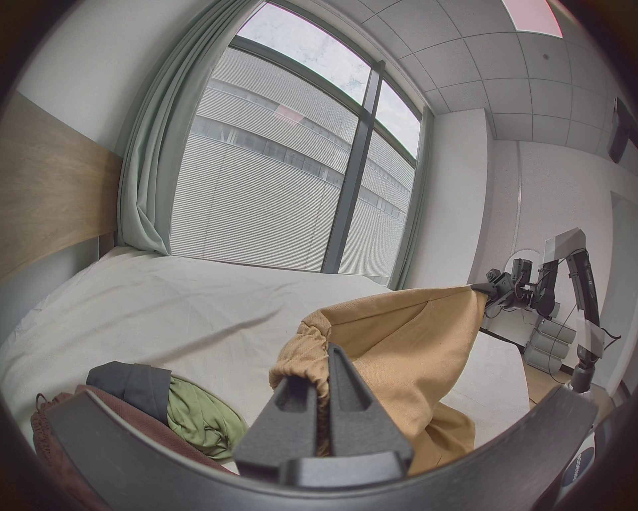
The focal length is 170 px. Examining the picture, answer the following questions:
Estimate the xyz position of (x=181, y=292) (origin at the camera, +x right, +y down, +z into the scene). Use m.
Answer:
(-0.479, 0.128, 0.499)

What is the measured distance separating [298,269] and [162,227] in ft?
3.401

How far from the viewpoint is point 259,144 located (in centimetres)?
103.4

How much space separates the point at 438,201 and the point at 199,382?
254.5 cm

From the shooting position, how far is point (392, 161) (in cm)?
177.6

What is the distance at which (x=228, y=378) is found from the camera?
10.73 inches

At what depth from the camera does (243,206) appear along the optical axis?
42.58 inches

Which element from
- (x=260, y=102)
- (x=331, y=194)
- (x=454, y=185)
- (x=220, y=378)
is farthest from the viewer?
(x=454, y=185)

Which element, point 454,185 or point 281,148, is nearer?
point 281,148

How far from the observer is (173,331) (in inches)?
12.64

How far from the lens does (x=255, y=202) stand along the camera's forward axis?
1126mm

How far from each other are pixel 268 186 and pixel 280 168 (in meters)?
0.171

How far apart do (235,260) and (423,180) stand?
233.0cm

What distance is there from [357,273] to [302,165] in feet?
3.808

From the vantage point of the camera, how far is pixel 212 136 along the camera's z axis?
84.3cm

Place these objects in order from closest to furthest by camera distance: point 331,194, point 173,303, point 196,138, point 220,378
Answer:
point 220,378 → point 173,303 → point 196,138 → point 331,194

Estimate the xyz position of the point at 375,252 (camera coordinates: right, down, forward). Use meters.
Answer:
(0.637, -0.044, 1.864)

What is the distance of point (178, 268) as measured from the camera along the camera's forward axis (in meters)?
0.681

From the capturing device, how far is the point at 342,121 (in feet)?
4.504

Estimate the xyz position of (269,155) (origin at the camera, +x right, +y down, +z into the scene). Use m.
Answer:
(-0.348, -0.713, 1.097)

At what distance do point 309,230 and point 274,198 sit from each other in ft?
1.305

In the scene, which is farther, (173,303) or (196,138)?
(196,138)
